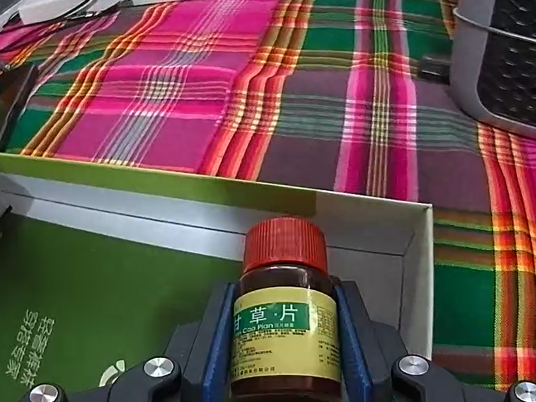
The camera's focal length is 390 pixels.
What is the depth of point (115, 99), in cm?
23.4
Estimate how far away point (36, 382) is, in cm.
12.0
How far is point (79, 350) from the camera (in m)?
0.13
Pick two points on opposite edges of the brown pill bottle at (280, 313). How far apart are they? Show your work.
True size ~ 2.8 cm
Edge pixels: (233, 313), (336, 313)
Apparent size = 336 - 233 = 103 px
